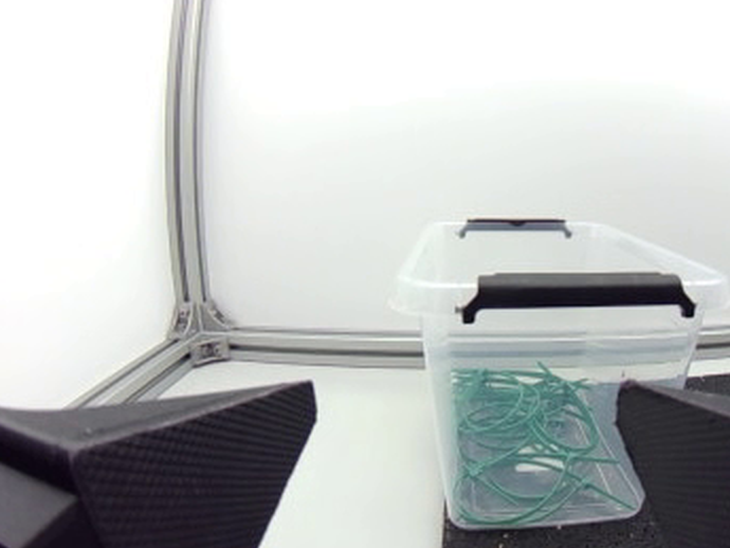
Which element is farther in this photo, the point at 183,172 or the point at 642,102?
the point at 183,172

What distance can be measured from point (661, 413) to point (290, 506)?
33.3 cm

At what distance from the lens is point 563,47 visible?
52.3 centimetres

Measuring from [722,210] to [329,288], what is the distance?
0.559 m

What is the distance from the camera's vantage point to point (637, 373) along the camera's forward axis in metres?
0.221

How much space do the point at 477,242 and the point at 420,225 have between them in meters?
0.133

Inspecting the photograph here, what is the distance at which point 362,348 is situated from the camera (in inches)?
24.25

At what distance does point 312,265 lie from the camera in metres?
0.650

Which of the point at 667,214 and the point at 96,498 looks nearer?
the point at 96,498

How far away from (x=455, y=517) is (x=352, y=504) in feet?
0.295

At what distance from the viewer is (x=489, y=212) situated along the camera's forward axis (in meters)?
0.589

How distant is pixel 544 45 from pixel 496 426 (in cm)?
49.0

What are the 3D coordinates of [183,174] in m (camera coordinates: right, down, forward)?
(-0.254, -0.132, 0.619)

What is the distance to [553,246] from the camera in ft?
1.550

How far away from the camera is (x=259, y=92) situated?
24.23 inches

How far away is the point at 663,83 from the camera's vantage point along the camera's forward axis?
0.503 metres

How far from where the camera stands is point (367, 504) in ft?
1.113

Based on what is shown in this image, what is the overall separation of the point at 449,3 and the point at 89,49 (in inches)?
17.43

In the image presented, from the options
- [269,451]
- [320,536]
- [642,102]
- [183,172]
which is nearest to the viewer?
[269,451]

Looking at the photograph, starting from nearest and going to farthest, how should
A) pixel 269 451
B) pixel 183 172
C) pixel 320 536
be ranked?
pixel 269 451 < pixel 320 536 < pixel 183 172

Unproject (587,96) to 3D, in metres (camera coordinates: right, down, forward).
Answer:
(0.273, -0.228, 0.531)

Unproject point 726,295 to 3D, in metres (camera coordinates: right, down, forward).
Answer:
(0.190, 0.012, 0.202)

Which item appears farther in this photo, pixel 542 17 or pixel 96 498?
pixel 542 17
